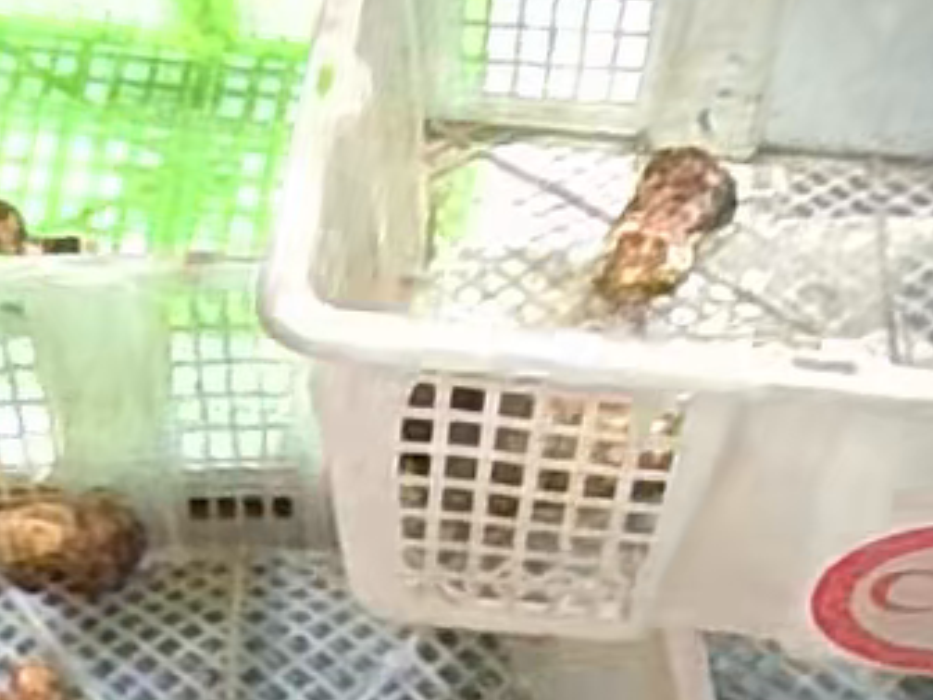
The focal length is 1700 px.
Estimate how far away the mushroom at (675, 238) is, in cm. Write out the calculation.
Edges: (706, 150), (622, 309)
Physical size ≈ 7.6 cm
Size in pixels = √((706 - 622)² + (309 - 150)²) = 180 px
Depth = focal length × physical size / size in pixels = 1700 × 7.6 / 180 = 71.8 cm
